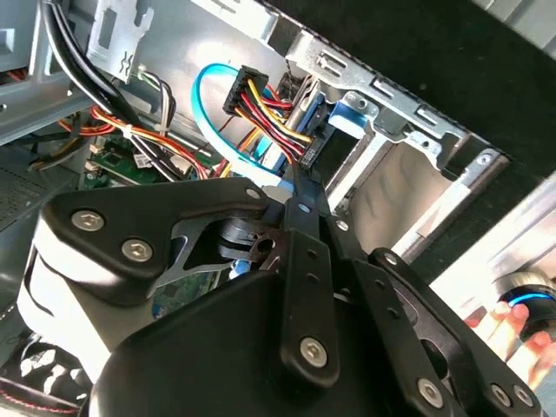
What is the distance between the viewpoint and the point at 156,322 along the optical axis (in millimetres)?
68

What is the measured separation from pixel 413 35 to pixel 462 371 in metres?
0.110

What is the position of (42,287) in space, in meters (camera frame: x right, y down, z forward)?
(-0.056, 0.019, 0.081)

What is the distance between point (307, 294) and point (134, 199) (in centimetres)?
5.1

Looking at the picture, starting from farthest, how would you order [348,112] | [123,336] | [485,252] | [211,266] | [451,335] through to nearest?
[485,252] → [348,112] → [211,266] → [451,335] → [123,336]

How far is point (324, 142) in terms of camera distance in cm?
16.5

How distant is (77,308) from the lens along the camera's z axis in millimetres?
72

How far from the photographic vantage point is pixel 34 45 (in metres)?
0.194

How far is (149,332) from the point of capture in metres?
0.064

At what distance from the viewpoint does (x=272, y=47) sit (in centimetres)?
13.4

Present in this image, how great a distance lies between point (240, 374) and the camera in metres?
0.063

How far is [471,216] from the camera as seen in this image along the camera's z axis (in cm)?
15.6

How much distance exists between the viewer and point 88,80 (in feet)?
0.679

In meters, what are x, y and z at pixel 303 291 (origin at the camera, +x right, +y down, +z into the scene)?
(0.006, 0.020, 0.080)

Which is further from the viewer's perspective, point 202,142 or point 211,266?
point 202,142

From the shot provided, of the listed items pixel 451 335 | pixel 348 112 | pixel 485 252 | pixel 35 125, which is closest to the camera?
pixel 451 335

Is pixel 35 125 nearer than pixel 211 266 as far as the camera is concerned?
No

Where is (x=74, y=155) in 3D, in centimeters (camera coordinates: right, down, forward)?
(-21.0, -5.3, 35.2)

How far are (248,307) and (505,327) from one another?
38.1cm

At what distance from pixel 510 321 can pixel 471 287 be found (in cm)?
5.2

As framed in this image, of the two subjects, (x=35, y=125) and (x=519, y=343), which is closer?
(x=35, y=125)

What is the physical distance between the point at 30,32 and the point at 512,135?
31.4cm

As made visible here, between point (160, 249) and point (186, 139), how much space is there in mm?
274
